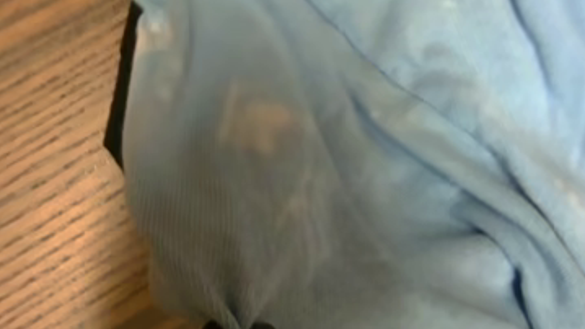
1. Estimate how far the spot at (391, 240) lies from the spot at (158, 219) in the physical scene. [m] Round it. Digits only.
0.07
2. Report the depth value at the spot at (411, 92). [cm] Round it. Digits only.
16
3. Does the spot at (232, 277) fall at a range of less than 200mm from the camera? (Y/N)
Y
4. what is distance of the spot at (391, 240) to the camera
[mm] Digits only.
155
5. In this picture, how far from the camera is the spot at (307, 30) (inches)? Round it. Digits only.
6
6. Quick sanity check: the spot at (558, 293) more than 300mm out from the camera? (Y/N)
N
